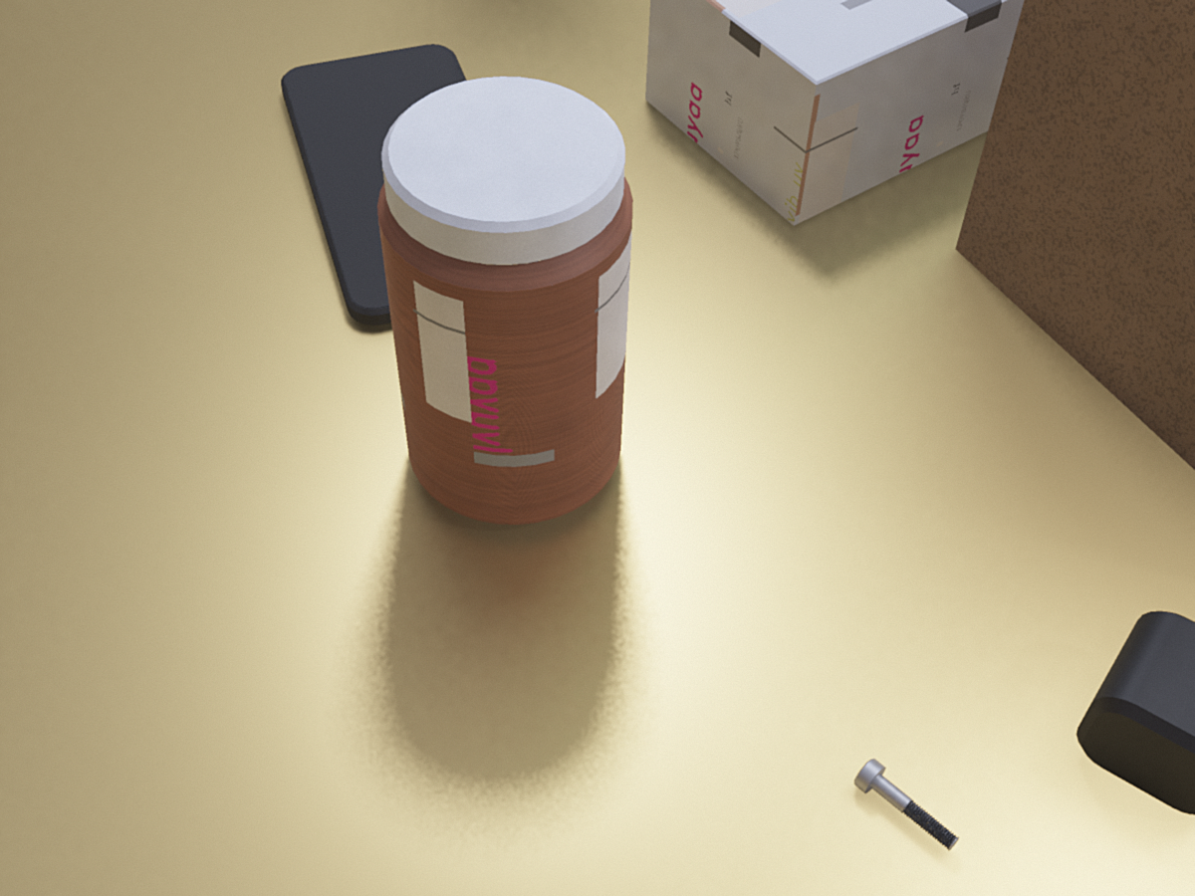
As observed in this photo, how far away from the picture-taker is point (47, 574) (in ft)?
1.49

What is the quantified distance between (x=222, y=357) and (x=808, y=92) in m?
0.23

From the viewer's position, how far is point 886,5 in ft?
1.79

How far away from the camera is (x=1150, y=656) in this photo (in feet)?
1.32

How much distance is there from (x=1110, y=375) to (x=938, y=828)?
192mm

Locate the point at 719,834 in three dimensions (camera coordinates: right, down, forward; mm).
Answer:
(34, 107, 401)

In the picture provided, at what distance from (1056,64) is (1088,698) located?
20.5 cm

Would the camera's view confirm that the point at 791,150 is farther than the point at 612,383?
Yes

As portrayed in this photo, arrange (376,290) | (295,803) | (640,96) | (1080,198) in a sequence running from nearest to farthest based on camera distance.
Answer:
(295,803), (1080,198), (376,290), (640,96)

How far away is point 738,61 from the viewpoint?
0.55 metres

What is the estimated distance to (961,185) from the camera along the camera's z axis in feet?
1.91

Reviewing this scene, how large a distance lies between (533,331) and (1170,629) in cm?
19.8

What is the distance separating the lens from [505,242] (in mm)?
374

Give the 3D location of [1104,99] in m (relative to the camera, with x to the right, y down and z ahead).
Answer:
(0.161, -0.111, 0.461)

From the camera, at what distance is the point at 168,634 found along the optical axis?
0.44 metres

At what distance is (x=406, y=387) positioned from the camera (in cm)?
43.9

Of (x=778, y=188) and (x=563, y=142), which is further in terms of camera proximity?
(x=778, y=188)

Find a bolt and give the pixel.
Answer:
(902, 801)
